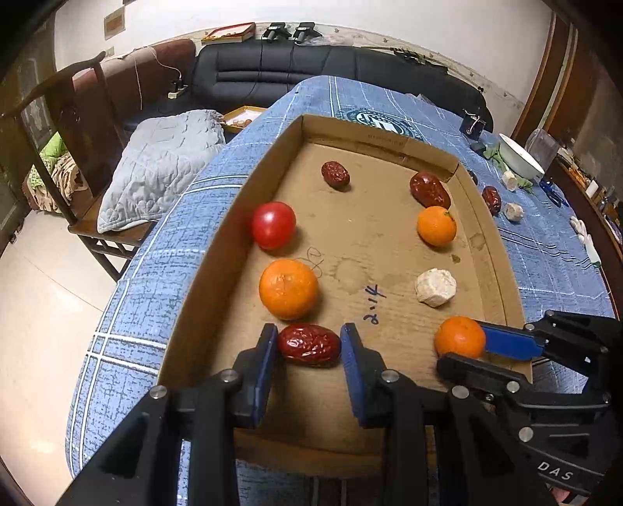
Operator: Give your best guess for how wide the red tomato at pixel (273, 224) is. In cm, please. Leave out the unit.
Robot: 2.8
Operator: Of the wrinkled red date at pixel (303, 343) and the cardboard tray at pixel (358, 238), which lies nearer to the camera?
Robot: wrinkled red date
